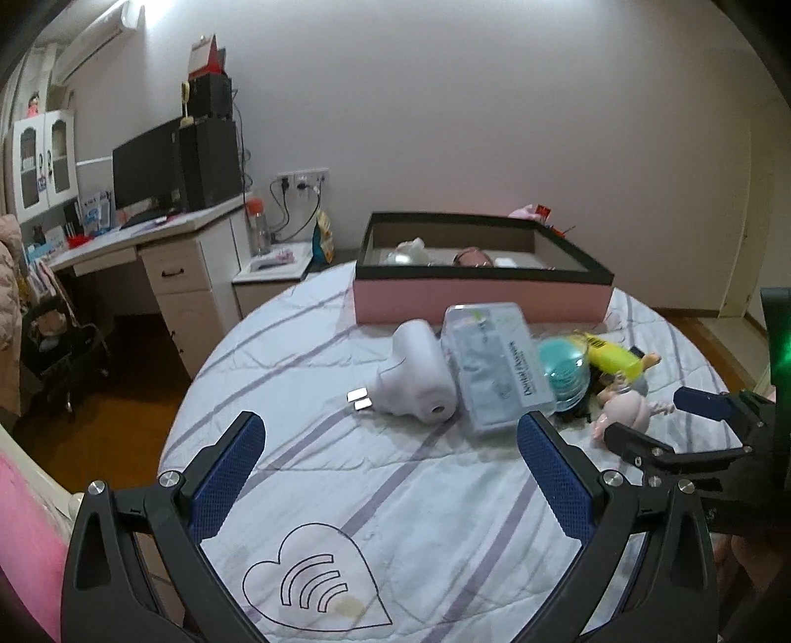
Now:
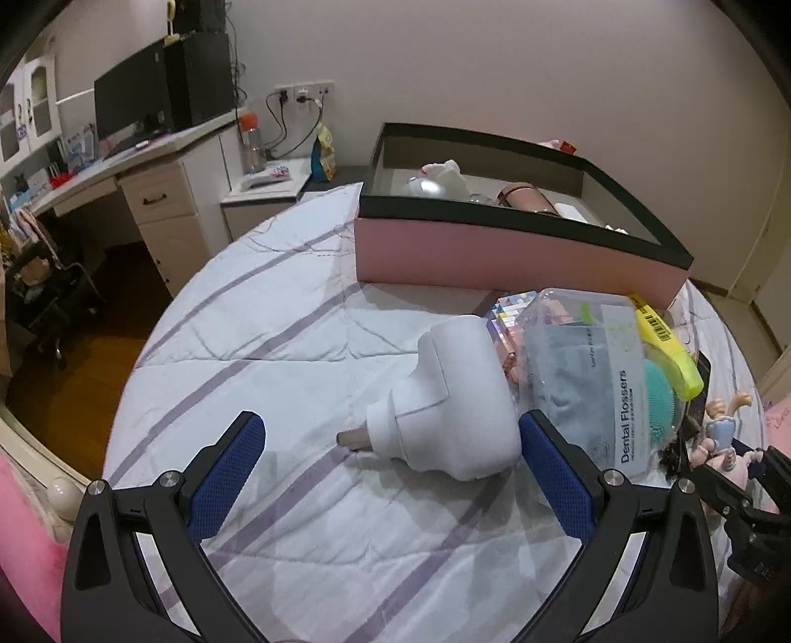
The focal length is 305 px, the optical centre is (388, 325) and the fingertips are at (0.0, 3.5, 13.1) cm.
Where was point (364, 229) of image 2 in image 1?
[360, 287]
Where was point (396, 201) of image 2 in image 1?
[379, 269]
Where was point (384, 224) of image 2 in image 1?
[373, 283]
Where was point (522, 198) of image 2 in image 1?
[469, 258]
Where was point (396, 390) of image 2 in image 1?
[380, 365]
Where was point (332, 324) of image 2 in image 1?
[341, 347]
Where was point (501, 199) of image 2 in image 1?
[455, 261]
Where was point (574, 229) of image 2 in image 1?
[504, 273]
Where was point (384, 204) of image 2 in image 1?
[372, 270]
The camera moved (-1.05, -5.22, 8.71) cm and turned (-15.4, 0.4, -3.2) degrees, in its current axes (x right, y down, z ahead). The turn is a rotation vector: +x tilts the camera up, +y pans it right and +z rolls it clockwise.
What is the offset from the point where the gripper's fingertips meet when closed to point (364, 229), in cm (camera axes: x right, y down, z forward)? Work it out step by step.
Same point in image 1: (360, 287)
Lens distortion: too large to triangulate
Depth by eye ≈ 16.5 cm
Right of the camera ≈ -1.3 cm
Down from the camera ≈ -5.4 cm
Offset = (right, down, depth) - fingertips = (-1.3, -5.4, 16.5) - (0.0, 3.5, 13.1) = (-1.3, -8.9, 3.4) cm
Is that point where the fingertips would close? no
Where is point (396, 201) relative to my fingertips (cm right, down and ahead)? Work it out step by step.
Same point in image 1: (379, 269)
Lens distortion: too large to triangulate
Depth by eye ≈ 15.4 cm
Right of the camera ≈ 0.4 cm
Down from the camera ≈ -6.7 cm
Offset = (right, down, depth) - fingertips = (0.4, -6.7, 15.4) - (0.0, 3.5, 13.1) = (0.4, -10.2, 2.3) cm
Is that point where the fingertips would close? no
